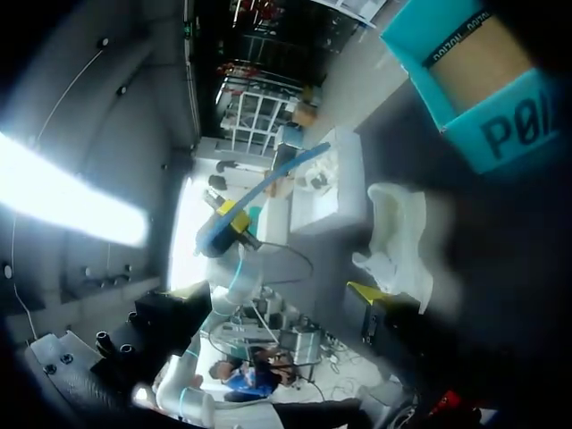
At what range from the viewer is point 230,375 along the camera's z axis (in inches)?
71.55

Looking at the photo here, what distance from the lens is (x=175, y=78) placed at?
256.3cm

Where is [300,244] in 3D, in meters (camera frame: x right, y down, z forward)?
(0.103, 0.139, 0.946)

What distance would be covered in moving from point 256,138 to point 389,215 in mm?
4842

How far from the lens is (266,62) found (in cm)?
329.1

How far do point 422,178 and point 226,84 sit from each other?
3526 millimetres

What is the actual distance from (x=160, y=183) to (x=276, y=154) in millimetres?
4020

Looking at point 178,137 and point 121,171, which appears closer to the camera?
point 121,171

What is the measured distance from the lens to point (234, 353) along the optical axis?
6.464 ft

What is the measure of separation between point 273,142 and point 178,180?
2.758 meters

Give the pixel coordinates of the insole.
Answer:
(287,166)

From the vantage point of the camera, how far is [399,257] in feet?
0.826

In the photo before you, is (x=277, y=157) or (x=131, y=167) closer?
(x=277, y=157)

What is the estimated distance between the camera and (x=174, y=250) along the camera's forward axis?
4.259m

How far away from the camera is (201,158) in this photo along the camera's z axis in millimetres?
4740

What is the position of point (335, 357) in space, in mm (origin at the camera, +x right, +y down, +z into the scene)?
(576, 1456, 1500)

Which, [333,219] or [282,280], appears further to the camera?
[282,280]

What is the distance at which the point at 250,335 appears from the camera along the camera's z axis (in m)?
1.918
